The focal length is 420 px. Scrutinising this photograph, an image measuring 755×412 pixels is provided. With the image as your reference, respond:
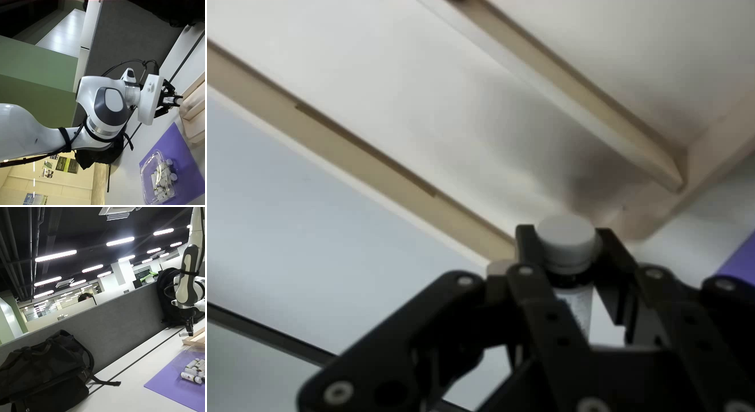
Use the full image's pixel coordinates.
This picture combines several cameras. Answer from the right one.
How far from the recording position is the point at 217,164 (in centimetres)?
23.4

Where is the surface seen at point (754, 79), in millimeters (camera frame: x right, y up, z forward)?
(115, 53, 173)

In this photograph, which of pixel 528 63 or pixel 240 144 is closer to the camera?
pixel 528 63

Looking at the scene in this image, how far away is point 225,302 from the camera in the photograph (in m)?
0.294

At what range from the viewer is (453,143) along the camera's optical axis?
20.8cm

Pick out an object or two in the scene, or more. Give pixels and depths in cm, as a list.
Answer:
- small white bottle (567, 233): 16.0 cm

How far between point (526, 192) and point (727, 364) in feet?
0.471

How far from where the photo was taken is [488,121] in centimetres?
19.9

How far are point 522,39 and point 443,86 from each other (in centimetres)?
4.1

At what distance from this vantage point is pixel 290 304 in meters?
0.286

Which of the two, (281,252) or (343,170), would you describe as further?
(281,252)

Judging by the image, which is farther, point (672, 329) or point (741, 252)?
point (741, 252)

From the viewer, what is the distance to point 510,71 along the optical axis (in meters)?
0.180

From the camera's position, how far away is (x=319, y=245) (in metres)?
0.255

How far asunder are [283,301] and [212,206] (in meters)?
0.078

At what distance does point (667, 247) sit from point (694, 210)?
26 mm

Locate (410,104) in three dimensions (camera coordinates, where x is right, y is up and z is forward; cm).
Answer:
(-3.3, 4.8, 20.0)

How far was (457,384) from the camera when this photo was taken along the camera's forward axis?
0.312 metres
